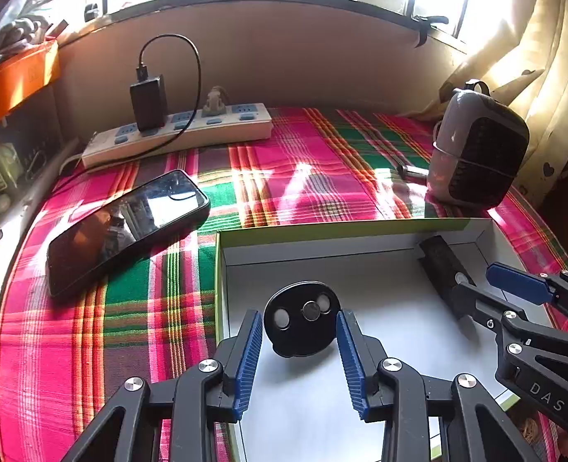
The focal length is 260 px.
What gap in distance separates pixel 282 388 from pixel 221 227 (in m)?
0.13

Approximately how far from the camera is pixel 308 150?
0.970 feet

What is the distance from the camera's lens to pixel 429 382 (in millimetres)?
63

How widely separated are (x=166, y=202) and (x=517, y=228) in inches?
16.59

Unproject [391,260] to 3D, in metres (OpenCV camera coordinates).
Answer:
(0.083, 0.022, 0.183)

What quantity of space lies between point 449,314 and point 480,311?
0.168 feet

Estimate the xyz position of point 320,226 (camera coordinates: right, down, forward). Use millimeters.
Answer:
(23, -3, 162)

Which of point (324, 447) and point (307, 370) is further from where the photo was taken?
point (307, 370)

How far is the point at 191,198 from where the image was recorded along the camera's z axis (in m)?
0.21

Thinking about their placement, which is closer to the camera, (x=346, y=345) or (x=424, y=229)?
(x=346, y=345)

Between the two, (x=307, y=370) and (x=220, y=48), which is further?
(x=220, y=48)

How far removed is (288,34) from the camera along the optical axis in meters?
0.34

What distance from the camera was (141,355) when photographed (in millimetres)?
126

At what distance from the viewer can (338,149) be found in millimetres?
307

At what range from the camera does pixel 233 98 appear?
0.40 metres

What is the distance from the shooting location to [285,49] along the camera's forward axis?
0.36 meters

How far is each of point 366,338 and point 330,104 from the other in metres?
0.45
